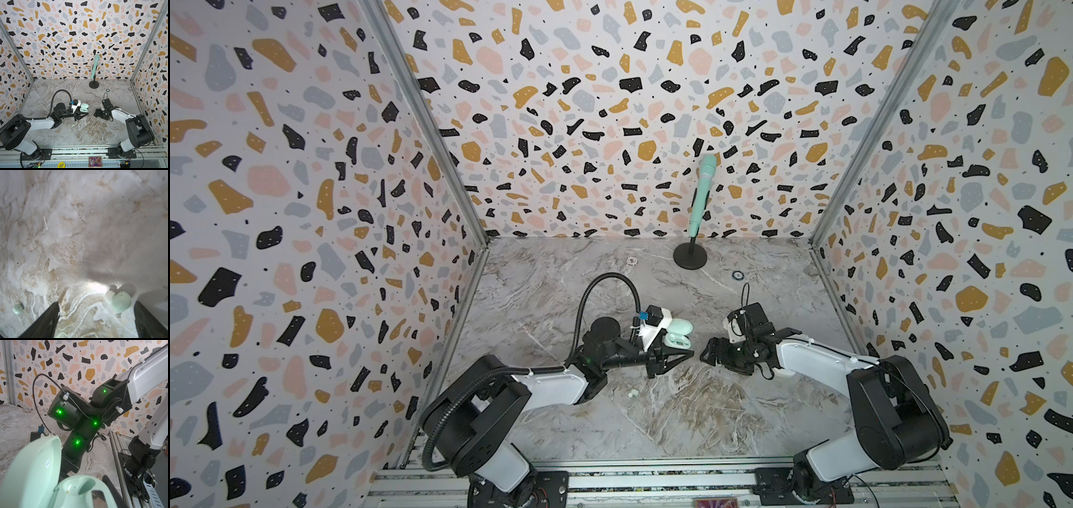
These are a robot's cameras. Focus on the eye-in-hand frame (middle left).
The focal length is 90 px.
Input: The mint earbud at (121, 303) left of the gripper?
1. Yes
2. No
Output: 2. No
